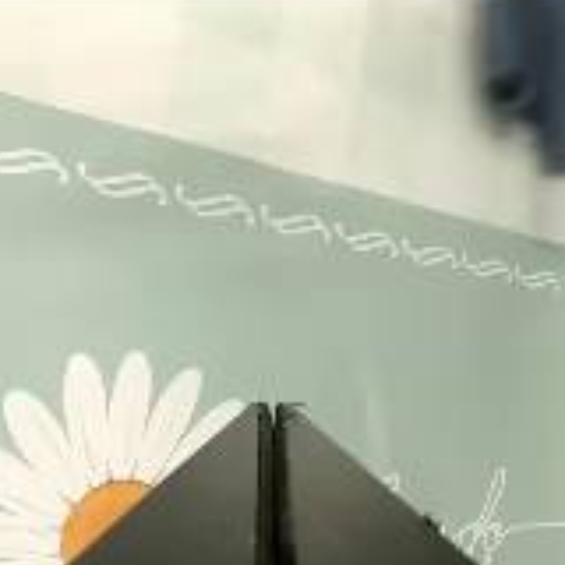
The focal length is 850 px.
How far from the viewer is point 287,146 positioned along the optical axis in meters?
0.306

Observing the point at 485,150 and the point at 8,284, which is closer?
the point at 8,284

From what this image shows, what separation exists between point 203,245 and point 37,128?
6.6cm

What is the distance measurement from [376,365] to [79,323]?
122 millimetres

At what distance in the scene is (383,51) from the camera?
33.2cm

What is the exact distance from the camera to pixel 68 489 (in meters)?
0.260

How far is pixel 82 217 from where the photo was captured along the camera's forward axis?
26.3cm

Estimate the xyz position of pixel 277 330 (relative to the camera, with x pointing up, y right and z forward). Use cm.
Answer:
(-1.7, -0.2, 30.4)

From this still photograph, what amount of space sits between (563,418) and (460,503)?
0.074 m

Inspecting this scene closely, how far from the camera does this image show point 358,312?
1.068ft

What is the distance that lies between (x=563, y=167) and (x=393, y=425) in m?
0.143

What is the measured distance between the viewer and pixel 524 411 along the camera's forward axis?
381 mm

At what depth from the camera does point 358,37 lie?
325 mm

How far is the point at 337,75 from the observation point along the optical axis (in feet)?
1.047

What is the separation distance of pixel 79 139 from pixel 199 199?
4.5cm

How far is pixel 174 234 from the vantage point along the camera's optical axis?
0.921ft

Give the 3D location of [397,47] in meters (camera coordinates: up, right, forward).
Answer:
(0.092, 0.045, 0.336)

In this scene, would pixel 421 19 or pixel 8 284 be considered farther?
pixel 421 19

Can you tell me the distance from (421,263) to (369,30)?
9.4 centimetres

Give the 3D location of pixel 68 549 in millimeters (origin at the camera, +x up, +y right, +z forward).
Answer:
(-82, -66, 260)
